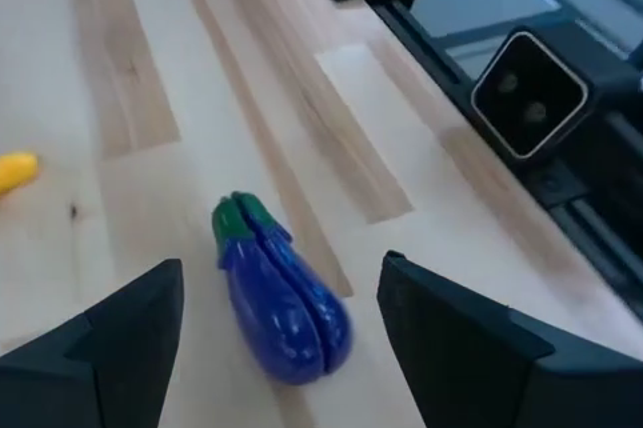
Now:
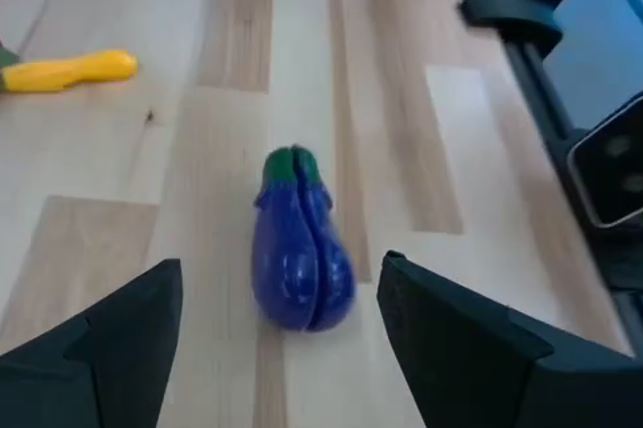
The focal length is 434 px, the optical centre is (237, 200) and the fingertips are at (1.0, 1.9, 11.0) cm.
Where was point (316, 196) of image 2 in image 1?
[276, 240]
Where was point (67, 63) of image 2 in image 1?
out of view
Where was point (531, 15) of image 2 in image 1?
out of view
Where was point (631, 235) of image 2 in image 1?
[548, 156]
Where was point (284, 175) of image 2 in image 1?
[238, 230]
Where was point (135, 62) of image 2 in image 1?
[34, 158]
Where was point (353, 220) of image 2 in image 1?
[312, 235]
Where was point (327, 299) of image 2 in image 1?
[330, 341]
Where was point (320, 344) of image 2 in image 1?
[334, 377]
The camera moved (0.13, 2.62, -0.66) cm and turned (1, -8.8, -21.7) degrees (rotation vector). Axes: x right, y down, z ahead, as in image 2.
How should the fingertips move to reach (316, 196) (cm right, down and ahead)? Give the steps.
Same point in image 1: (276, 240)
Lens distortion: small
Without the rotation = (276, 240) rotated by (-1, 8.8, 21.7) degrees = (324, 273)
Disparity in y = 273 - 196 = 77 px
Pixels from centre = 273 - 200 = 73 px
Depth = (focal length * move down - pixels from centre * move ahead) / disparity = (434 * 2.62 - 73 * (-0.66)) / 77 = (1137.08 - (-48.18)) / 77 = 1185.26 / 77 = 15.4 cm
Right of the camera = (x - centre x) * depth / focal length = (316 - 237) * 15.4 / 434 = 2.8 cm
Down from the camera = (y - centre y) * depth / focal length = (196 - 200) * 15.4 / 434 = -0.1 cm
Offset = (right, down, depth) - fingertips = (2.8, -0.1, 15.4) - (1.0, 1.9, 11.0) = (1.8, -2.0, 4.4) cm
If I closed now, would that point be between the fingertips? no
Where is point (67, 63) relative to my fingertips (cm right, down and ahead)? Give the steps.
Same point in image 1: out of view, so can't triangulate
Depth: about 20.9 cm
Right of the camera: about -8.3 cm
Down from the camera: about -6.7 cm
Offset = (right, down, depth) - fingertips = (-8.3, -6.7, 20.9) - (1.0, 1.9, 11.0) = (-9.3, -8.6, 9.9) cm
If I closed now, would that point be between the fingertips? no
